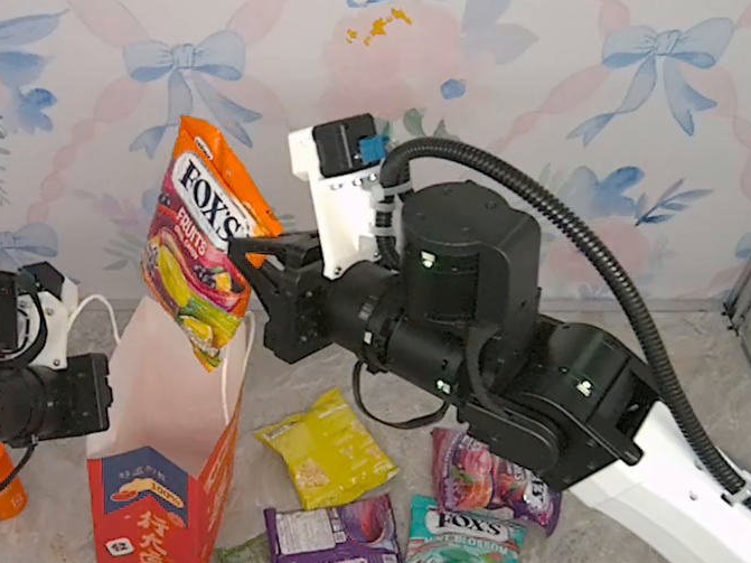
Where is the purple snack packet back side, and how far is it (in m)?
(337, 556), 0.944 m
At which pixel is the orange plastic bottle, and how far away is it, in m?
(10, 501), 0.987 m
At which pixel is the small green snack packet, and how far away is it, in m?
(246, 561), 0.963 m
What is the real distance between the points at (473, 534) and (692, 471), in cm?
54.3
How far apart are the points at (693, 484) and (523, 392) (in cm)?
9.8
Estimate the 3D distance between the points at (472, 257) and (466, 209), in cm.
3.1
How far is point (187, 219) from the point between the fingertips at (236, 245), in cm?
5.2
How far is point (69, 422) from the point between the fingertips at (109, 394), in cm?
10.3
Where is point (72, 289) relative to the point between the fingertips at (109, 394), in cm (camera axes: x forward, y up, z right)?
-5.9, 9.2, -1.9
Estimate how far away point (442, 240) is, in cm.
41.7
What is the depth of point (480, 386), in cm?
43.9
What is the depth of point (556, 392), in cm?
43.3
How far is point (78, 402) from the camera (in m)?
0.69
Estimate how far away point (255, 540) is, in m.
0.99
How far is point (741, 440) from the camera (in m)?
1.09
